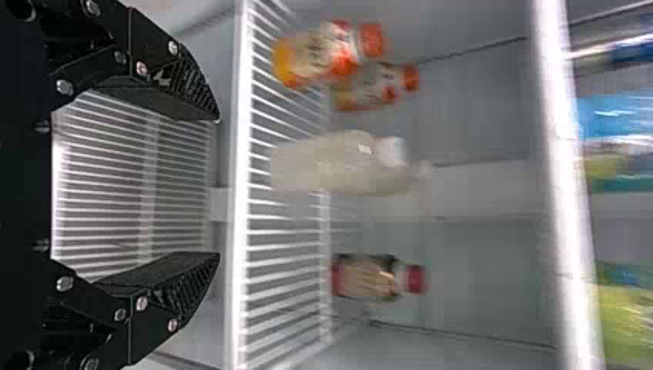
Check: the point at <222, 235> nearer than 20 inches to camera?
Answer: no
What's the camera's distance to the point at <90, 211>? Use inches.
Answer: 25.9
What's the camera's distance to the point at <188, 307>? Use inches.
Answer: 5.6
Give the 3D distance separating the point at <188, 307> and the point at <549, 48>. Use inches.
Answer: 10.3
closer to camera: the point at <180, 285> or the point at <541, 31>?
Answer: point at <180, 285>
Verify: the point at <110, 30> has smaller depth from the camera than the point at <549, 48>.
Answer: yes
